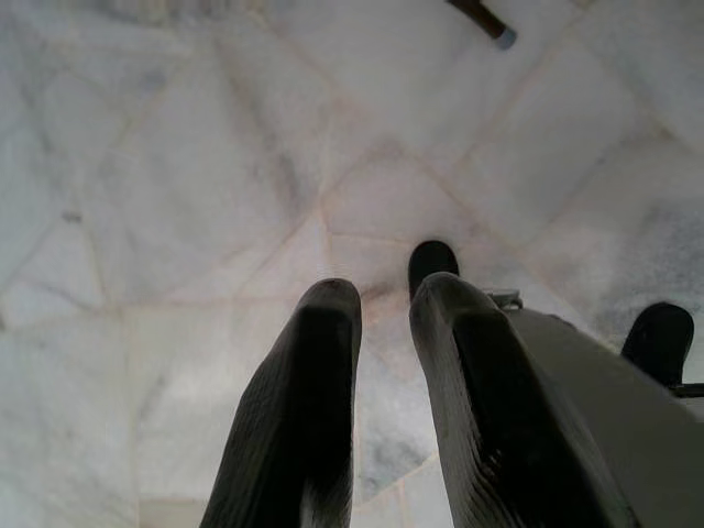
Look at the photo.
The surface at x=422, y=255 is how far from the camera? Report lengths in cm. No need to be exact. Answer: 64 centimetres or so.
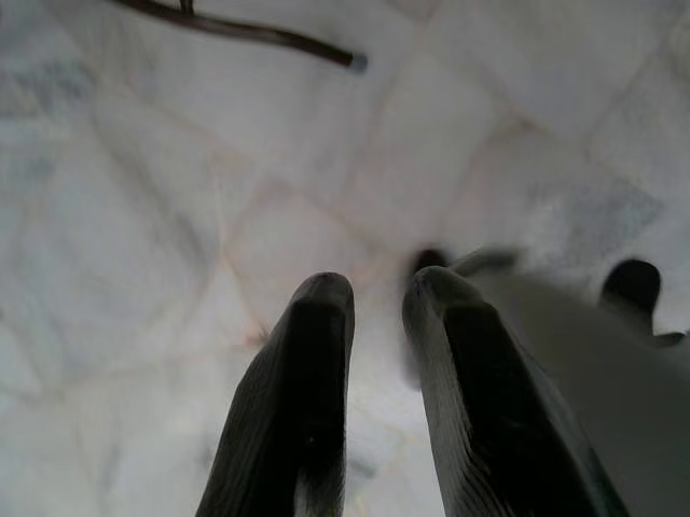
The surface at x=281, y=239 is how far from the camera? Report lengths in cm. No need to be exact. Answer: 66 centimetres or so.
